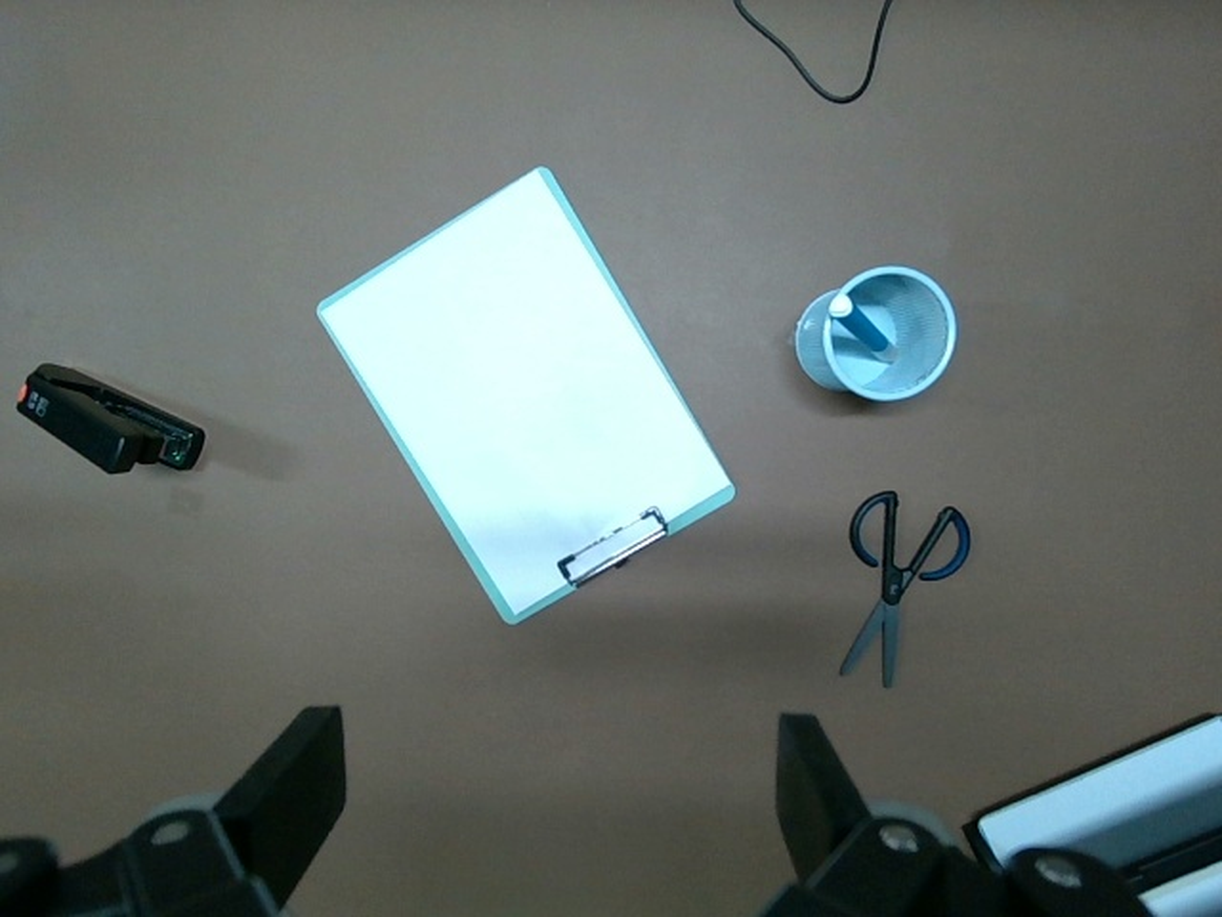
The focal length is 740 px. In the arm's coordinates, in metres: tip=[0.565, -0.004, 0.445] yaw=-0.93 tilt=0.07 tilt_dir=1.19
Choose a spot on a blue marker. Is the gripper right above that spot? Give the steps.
Blue marker: at (842, 310)
Where the gripper would land: (617, 503)
Error right in the picture ≈ 0.150 m
Error up in the picture ≈ 0.138 m
Picture right, in the arm's axes = (cos(yaw), sin(yaw)) = (cos(-0.93), sin(-0.93)) = (0.598, -0.802)
Picture up, in the arm's axes = (-sin(yaw), cos(yaw)) = (0.802, 0.598)
Move = error right · picture right + error up · picture up = 0.150 · (0.598, -0.802) + 0.138 · (0.802, 0.598) = (0.200, -0.038) m
Target = tip + move = (0.565, -0.004) + (0.200, -0.038) = (0.765, -0.042) m
Distance to move = √(0.200² + (-0.038)²) = 0.204 m
Lined up (within 0.02 m)? 0.204 ≥ 0.02, so no
